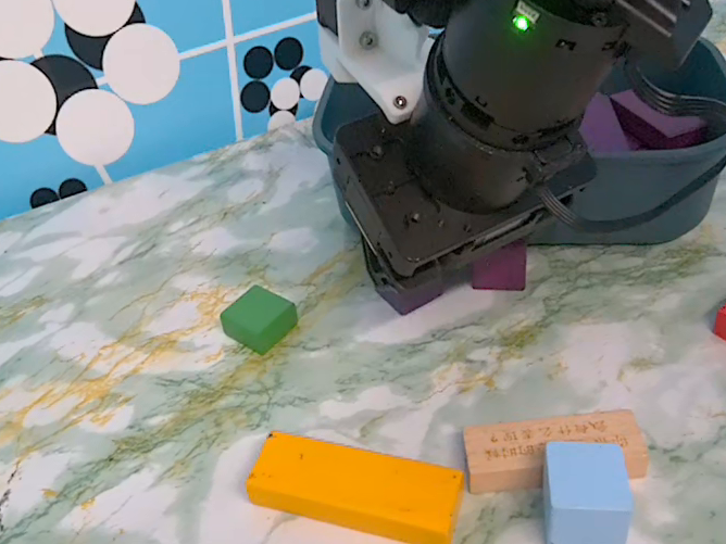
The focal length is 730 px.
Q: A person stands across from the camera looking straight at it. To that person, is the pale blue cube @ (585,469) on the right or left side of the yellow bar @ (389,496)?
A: Left
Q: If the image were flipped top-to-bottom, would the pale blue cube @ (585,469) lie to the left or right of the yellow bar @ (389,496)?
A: Right
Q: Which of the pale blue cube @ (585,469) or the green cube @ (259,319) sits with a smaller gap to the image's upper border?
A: The green cube
